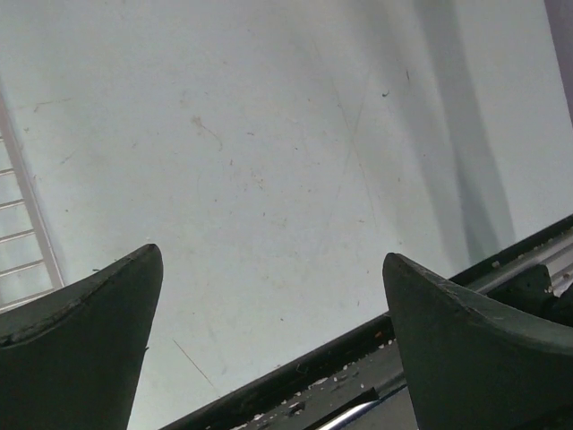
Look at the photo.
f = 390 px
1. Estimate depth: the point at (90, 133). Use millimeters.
337
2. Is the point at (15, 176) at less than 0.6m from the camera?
yep
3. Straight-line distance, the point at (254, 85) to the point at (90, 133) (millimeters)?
169
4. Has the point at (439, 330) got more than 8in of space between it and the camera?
nope
